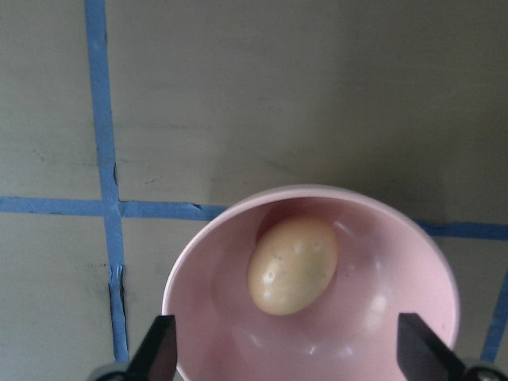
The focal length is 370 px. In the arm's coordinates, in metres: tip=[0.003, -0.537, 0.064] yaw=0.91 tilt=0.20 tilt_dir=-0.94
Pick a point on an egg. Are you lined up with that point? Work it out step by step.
Egg: at (291, 267)
Where the gripper would land: (283, 290)
Error right in the picture ≈ 0.004 m
Error up in the picture ≈ 0.012 m
Picture right, in the arm's axes = (cos(yaw), sin(yaw)) = (cos(0.91), sin(0.91)) = (0.614, 0.790)
Picture up, in the arm's axes = (-sin(yaw), cos(yaw)) = (-0.790, 0.614)
Move = error right × picture right + error up × picture up = 0.004 × (0.614, 0.790) + 0.012 × (-0.790, 0.614) = (-0.007, 0.011) m
Target = tip + move = (0.003, -0.537) + (-0.007, 0.011) = (-0.004, -0.526) m
Distance to move = √((-0.007)² + 0.011²) = 0.013 m
Lined up (within 0.02 m)? 0.013 < 0.02, so yes
